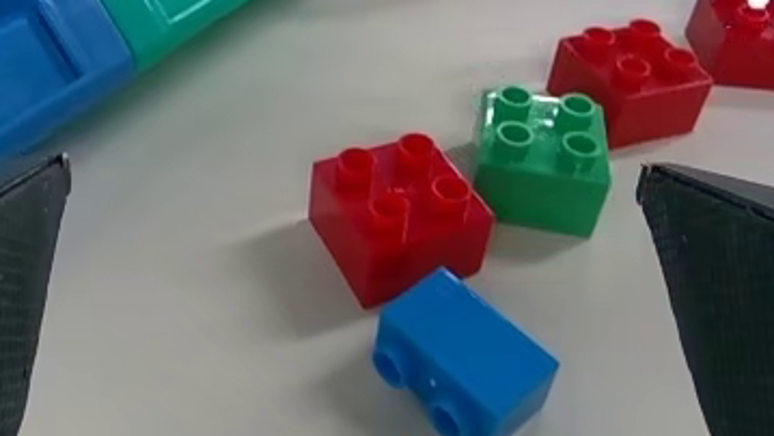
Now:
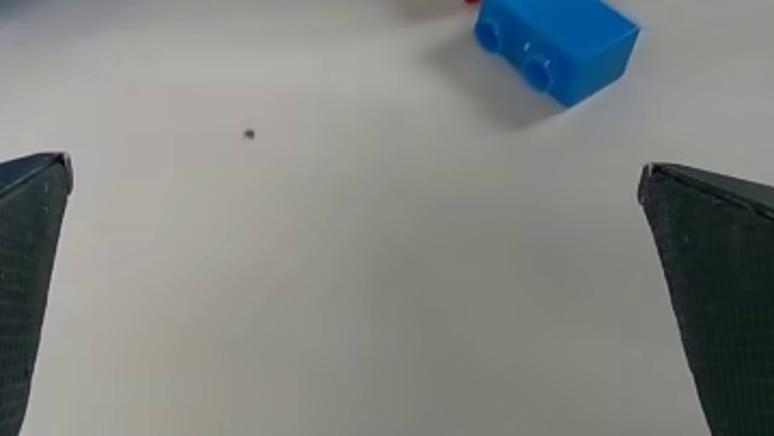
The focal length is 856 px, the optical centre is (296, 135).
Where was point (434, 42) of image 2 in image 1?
[328, 365]
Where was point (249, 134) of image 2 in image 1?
out of view
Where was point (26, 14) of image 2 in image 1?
out of view
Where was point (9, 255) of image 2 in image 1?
on the gripper
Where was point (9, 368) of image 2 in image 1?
on the gripper
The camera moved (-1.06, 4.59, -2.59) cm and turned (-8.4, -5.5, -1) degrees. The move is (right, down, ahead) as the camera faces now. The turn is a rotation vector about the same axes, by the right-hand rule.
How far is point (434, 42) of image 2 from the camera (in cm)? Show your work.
In image 1: (328, 365)
Lens distortion: small
With the camera's turn undone = (328, 365) rotated by (8.4, 5.5, 1) degrees = (406, 237)
Shift in y = 237 − 42 = 195 px
Pixels from centre = 237 − 135 = 102 px
Depth = (focal length × move down − pixels from centre × move ahead) / shift = (856 × 4.59 − 102 × (-2.59)) / 195 = (3929.04 − (-264.18)) / 195 = 4193.22 / 195 = 21.5 cm
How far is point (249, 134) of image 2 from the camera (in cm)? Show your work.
In image 1: out of view, so can't triangulate
Estimated depth ≈ 19.3 cm
